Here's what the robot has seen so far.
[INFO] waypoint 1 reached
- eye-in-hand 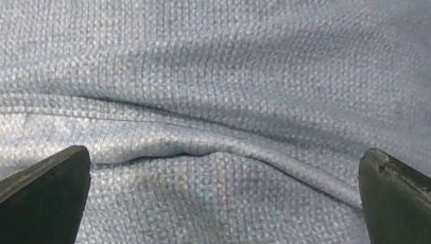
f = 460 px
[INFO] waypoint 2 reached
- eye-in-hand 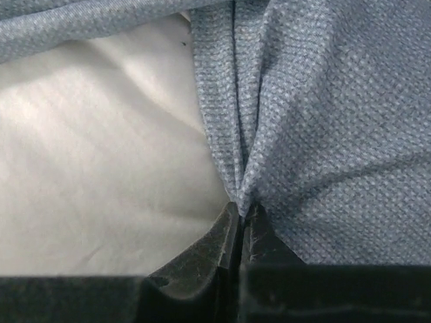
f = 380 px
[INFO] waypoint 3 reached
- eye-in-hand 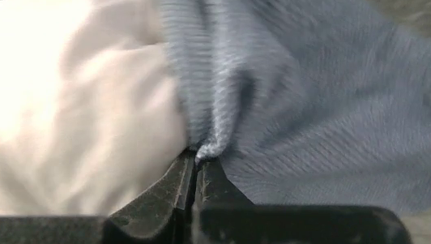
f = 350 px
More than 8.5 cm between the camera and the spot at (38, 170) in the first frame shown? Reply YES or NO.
YES.
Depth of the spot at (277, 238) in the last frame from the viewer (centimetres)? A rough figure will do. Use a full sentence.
The picture puts the spot at (277, 238) in the last frame at a depth of 3 cm.
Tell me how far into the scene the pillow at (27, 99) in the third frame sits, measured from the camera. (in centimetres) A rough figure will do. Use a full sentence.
The depth of the pillow at (27, 99) in the third frame is 13 cm.
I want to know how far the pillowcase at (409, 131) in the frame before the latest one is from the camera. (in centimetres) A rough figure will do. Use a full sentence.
The depth of the pillowcase at (409, 131) in the frame before the latest one is 13 cm.
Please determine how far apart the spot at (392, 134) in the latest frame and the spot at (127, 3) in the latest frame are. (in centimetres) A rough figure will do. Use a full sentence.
The Euclidean distance from the spot at (392, 134) in the latest frame to the spot at (127, 3) in the latest frame measures 13 cm.
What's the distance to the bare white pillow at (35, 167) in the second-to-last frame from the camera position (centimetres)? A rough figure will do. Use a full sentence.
The bare white pillow at (35, 167) in the second-to-last frame has a depth from the camera of 16 cm.
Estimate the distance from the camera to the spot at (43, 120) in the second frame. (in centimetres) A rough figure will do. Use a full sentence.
By my estimate, the spot at (43, 120) in the second frame is 16 cm from the camera.
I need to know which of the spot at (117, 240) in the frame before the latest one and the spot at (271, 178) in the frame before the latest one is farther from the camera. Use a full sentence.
Of the spot at (117, 240) in the frame before the latest one and the spot at (271, 178) in the frame before the latest one, the one farther from the camera is the spot at (117, 240) in the frame before the latest one.
